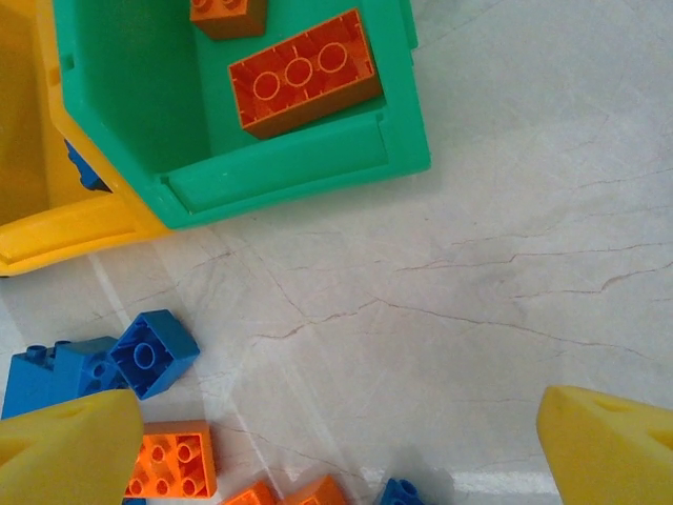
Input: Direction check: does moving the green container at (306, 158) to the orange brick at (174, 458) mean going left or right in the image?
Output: Left
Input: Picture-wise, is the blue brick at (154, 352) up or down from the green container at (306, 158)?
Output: Down
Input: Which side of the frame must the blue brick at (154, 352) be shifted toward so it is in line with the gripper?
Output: Right
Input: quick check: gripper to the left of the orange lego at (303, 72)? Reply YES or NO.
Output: NO
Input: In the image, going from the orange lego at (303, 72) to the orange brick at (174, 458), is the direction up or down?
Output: Down
